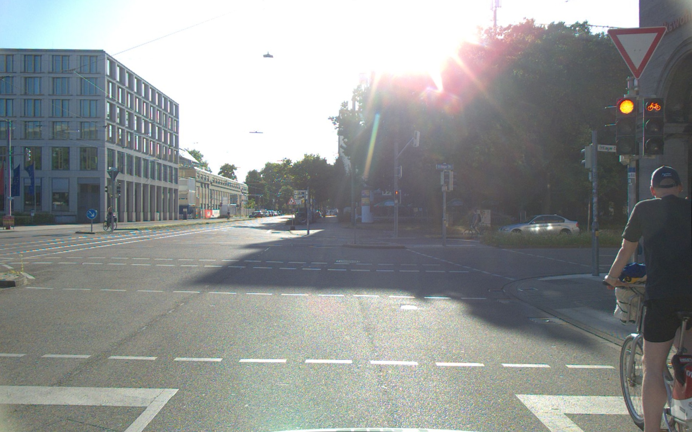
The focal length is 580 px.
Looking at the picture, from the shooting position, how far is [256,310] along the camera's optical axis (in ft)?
30.7

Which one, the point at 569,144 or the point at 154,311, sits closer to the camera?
the point at 154,311

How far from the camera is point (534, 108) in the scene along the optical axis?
163 ft

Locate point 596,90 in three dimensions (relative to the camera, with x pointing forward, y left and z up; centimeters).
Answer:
(4443, -1869, 892)

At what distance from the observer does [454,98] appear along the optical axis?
43.1 meters

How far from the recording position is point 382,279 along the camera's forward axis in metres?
14.2

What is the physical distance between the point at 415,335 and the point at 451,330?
2.24 feet

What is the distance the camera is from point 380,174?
151 feet

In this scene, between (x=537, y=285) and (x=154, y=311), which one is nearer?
(x=154, y=311)

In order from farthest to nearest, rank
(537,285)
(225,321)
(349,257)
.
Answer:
1. (349,257)
2. (537,285)
3. (225,321)

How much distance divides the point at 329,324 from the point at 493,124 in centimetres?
3535

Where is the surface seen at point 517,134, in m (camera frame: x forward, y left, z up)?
(41.71, -11.89, 5.37)

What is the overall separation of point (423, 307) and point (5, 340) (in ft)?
20.4

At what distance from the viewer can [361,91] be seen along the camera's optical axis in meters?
51.1

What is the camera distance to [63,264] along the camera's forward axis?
16.0 m

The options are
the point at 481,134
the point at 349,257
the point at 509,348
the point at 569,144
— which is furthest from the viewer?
the point at 569,144

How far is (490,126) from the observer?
41629mm

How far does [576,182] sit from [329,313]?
36.5m

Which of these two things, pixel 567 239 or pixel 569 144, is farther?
pixel 569 144

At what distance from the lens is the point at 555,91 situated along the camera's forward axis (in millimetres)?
41725

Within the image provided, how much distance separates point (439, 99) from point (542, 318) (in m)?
37.0

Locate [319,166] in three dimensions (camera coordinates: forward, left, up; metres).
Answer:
(75.68, 4.24, 5.72)

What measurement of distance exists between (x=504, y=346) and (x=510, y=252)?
51.5 ft
